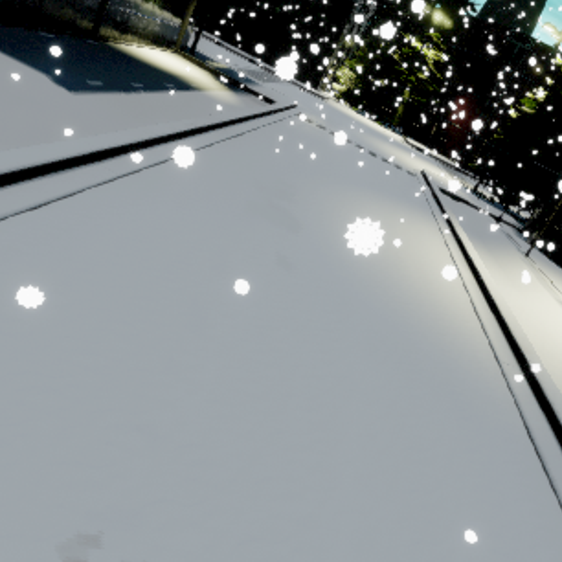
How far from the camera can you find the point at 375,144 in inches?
1337

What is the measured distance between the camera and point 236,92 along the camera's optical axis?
26564 millimetres

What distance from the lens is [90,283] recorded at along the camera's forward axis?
6.06m

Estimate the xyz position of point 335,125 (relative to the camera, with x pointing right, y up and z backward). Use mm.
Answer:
(3189, 8590, -32458)

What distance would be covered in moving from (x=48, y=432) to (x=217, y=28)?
50.7 metres

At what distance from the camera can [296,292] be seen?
814cm

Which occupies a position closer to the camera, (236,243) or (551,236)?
(236,243)

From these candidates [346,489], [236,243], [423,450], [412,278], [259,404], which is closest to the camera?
[346,489]

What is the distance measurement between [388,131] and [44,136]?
140ft

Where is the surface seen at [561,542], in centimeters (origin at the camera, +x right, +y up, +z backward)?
(270, -251, -530)

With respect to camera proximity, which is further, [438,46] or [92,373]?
[438,46]

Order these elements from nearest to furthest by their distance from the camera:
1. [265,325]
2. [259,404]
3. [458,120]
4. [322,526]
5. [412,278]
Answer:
[322,526]
[259,404]
[265,325]
[412,278]
[458,120]

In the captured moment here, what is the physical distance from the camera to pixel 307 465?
4843mm

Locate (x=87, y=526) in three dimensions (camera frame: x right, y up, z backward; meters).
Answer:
(-1.08, -1.41, -3.56)

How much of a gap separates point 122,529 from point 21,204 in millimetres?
4314

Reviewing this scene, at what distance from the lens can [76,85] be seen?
13189mm

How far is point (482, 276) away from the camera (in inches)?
516

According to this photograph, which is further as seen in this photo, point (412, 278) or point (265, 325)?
point (412, 278)

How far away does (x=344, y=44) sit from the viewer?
56.5 meters

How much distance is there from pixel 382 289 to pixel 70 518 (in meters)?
7.14

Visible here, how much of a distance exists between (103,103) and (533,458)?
37.4 ft

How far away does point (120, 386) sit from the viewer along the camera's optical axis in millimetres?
4805

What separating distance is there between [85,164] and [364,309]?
452 centimetres
